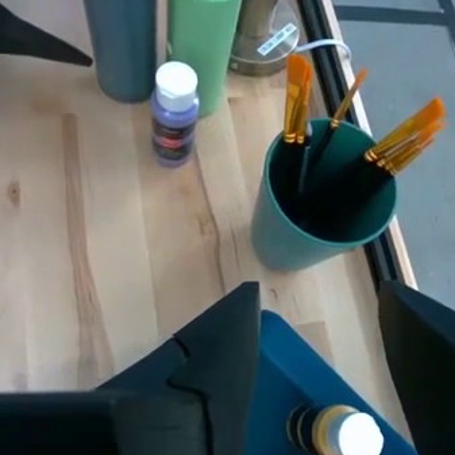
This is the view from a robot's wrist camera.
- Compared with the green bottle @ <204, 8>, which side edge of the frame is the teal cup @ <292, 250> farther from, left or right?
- left
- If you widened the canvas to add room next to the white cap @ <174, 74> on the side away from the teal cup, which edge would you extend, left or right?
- left
